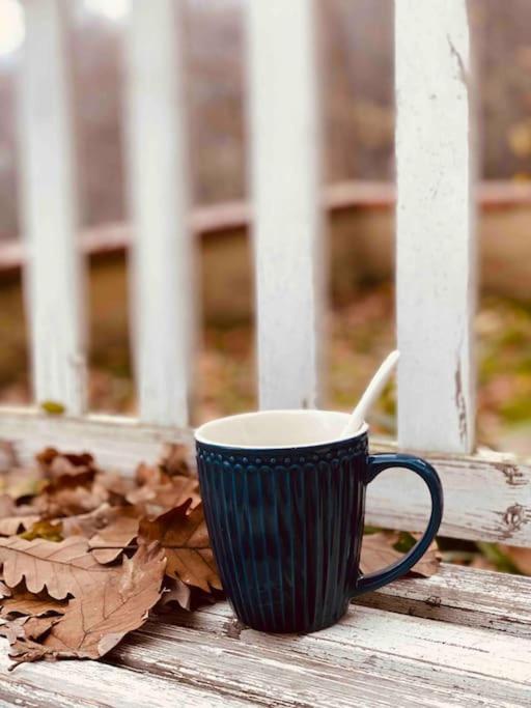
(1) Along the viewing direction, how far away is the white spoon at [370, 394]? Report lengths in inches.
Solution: The camera is 27.4 in from the white spoon at [370, 394].
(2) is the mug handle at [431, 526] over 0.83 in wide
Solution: Yes
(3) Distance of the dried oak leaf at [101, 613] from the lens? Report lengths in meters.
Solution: Roughly 0.694 m from the viewpoint.
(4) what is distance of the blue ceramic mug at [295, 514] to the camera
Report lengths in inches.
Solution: 25.9 in or so.
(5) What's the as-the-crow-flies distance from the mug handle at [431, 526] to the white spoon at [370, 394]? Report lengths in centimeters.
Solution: Estimated: 7.5 cm.
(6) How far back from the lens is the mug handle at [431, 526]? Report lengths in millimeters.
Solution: It's about 691 mm away.
